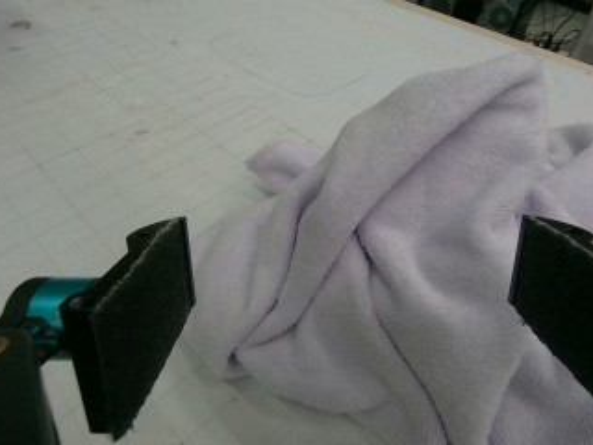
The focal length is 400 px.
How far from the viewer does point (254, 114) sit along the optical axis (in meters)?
0.293

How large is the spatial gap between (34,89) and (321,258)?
295mm

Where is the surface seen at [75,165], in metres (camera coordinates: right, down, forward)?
(-0.136, -0.035, 0.251)

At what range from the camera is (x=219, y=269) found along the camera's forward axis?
16.4 cm

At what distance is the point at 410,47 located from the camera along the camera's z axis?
379mm

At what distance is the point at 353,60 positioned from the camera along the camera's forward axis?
35.5 cm

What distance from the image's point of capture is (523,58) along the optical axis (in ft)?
0.415

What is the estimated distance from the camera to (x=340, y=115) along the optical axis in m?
0.294

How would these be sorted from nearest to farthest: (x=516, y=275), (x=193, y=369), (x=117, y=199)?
(x=516, y=275) < (x=193, y=369) < (x=117, y=199)

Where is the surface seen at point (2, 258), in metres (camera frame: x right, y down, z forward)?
(-0.146, 0.018, 0.203)

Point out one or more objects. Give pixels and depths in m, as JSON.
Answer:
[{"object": "towel", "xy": [417, 269], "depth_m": 0.127}]

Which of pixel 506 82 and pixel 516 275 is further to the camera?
pixel 506 82

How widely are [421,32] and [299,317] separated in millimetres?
366

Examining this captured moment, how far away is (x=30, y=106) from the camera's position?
29.7cm

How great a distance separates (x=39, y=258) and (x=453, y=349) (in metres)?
0.195

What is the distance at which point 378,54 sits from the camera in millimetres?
364

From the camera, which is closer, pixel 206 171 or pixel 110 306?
pixel 110 306

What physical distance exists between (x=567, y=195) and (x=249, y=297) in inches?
5.77
